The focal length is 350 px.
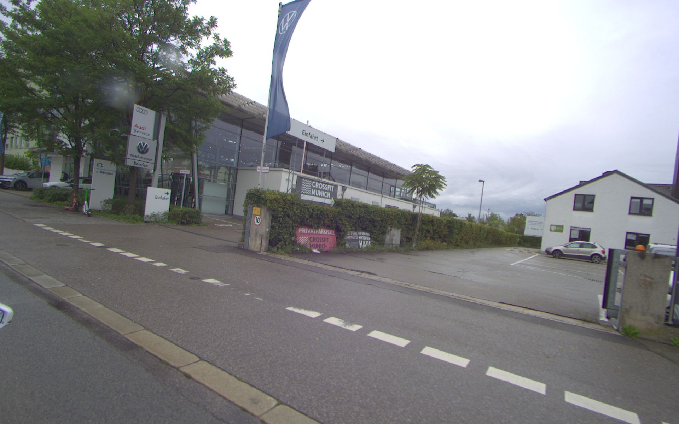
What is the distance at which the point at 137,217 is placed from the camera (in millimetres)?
15993

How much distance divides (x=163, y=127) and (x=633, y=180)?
33.6 m

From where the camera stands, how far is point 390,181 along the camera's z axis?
146 feet

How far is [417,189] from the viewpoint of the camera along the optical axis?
17.8 meters

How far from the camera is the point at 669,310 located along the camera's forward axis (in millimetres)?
5126

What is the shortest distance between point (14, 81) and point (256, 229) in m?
16.9

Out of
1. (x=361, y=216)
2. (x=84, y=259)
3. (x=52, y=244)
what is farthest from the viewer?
(x=361, y=216)

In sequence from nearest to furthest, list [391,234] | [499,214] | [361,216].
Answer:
1. [361,216]
2. [391,234]
3. [499,214]

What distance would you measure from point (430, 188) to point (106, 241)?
45.7ft

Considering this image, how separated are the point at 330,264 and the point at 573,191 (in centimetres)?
2975

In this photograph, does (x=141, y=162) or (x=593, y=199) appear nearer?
(x=141, y=162)

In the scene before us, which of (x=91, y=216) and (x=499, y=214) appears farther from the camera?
(x=499, y=214)

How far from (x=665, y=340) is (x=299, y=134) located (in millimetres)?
10070

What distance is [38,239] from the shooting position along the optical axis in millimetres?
8802

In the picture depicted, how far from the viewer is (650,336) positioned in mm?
5224

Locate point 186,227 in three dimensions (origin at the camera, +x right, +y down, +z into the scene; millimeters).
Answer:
(-6722, 239, 15149)

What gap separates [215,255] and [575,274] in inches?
638

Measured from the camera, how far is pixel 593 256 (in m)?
26.1

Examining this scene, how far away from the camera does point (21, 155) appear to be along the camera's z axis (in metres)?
53.2

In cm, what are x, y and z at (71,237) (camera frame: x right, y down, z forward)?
(-741, 42, 959)

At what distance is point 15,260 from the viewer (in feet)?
20.8

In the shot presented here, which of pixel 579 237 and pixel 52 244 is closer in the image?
pixel 52 244

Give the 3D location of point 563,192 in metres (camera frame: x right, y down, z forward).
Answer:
(19.52, -2.50, 30.62)
